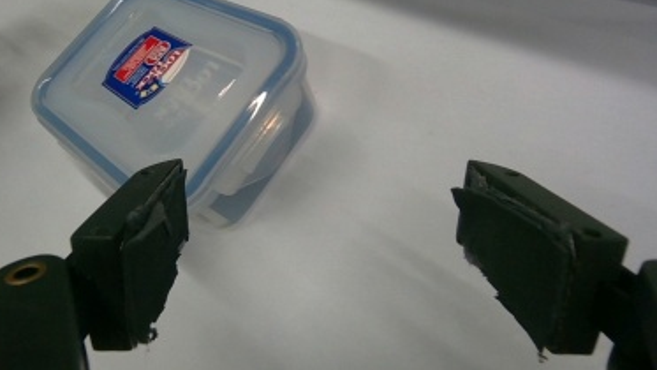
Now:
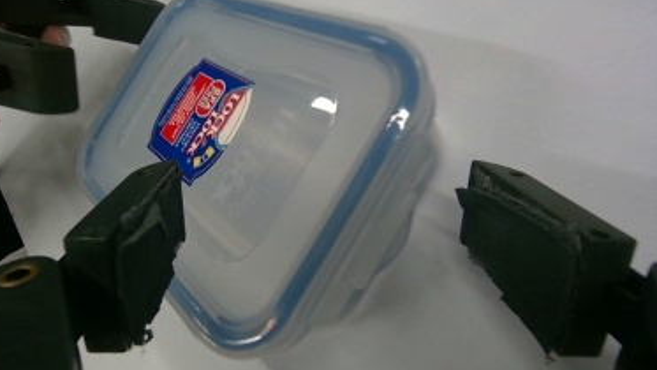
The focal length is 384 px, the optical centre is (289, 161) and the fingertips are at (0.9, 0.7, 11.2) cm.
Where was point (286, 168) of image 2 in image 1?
[208, 98]
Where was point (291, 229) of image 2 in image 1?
[208, 133]
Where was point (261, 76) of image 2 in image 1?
[197, 42]
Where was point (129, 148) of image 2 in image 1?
[84, 85]
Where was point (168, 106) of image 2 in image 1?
[122, 57]
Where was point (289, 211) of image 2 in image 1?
[208, 123]
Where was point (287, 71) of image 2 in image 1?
[216, 40]
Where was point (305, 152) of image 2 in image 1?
[222, 89]
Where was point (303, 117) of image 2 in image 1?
[224, 68]
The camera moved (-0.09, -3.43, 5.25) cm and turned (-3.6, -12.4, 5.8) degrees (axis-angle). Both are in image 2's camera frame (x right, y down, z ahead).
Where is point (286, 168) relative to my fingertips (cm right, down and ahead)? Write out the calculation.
Match in image 1: (208, 98)
Lens distortion: small
With the camera's turn undone = (208, 98) rotated by (3.6, 12.4, -5.8) degrees = (285, 79)
Parallax in y = 79 - 168 = -89 px
Pixels from centre = 79 - 161 = -82 px
Depth = (focal length * move down - pixels from centre * move ahead) / parallax = (384 * (-3.43) - (-82) * 5.25) / (-89) = (-1317.12 - (-430.5)) / (-89) = -886.62 / (-89) = 10.0 cm
Right of the camera = (x - centre x) * depth / focal length = (286 - 289) * 10.0 / 384 = -0.1 cm
Down from the camera = (y - centre y) * depth / focal length = (168 - 161) * 10.0 / 384 = 0.2 cm
From the fingertips = (right, down, depth) - fingertips = (-0.1, 0.2, 10.0) - (0.9, 0.7, 11.2) = (-1.0, -0.5, -1.2) cm
Between the fingers? yes
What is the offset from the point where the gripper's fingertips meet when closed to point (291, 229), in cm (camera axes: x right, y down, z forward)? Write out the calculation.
Match in image 1: (208, 133)
Lens distortion: small
With the camera's turn undone = (208, 133) rotated by (3.6, 12.4, -5.8) degrees = (288, 113)
Parallax in y = 113 - 229 = -116 px
Pixels from centre = 113 - 161 = -48 px
Depth = (focal length * move down - pixels from centre * move ahead) / parallax = (384 * (-3.43) - (-48) * 5.25) / (-116) = (-1317.12 - (-252)) / (-116) = -1065.12 / (-116) = 9.2 cm
Right of the camera = (x - centre x) * depth / focal length = (291 - 289) * 9.2 / 384 = 0.0 cm
Down from the camera = (y - centre y) * depth / focal length = (229 - 161) * 9.2 / 384 = 1.6 cm
From the fingertips = (right, down, depth) - fingertips = (0.0, 1.6, 9.2) - (0.9, 0.7, 11.2) = (-0.9, 0.9, -2.0) cm
Between the fingers? yes
